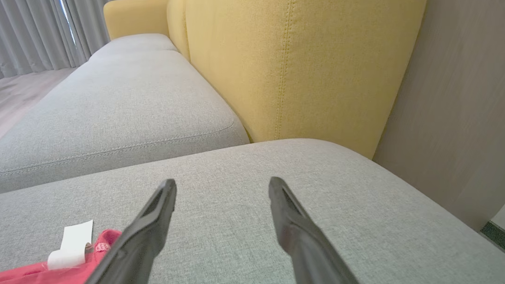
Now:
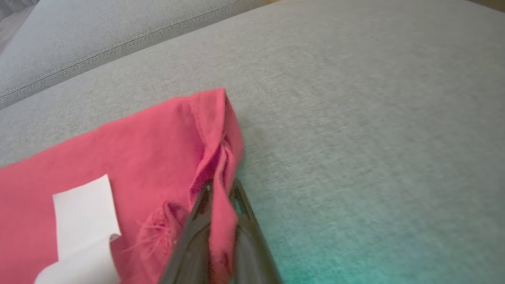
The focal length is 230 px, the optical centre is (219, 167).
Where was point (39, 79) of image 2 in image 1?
[37, 165]
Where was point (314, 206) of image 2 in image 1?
out of view
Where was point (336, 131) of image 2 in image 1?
out of view
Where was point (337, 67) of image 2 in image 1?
[272, 235]
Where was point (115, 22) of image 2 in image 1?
[119, 129]
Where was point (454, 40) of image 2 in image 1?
[361, 223]
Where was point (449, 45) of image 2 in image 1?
[357, 228]
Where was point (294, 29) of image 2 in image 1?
[250, 186]
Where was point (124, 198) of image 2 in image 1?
out of view
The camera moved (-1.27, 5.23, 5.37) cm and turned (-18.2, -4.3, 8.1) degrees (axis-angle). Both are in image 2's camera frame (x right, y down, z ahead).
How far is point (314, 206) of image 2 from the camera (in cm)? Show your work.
Same point in image 1: out of view, so can't triangulate
Estimated depth: about 9.7 cm
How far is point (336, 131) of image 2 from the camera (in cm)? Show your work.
Same point in image 1: out of view, so can't triangulate
Estimated depth: about 11.7 cm
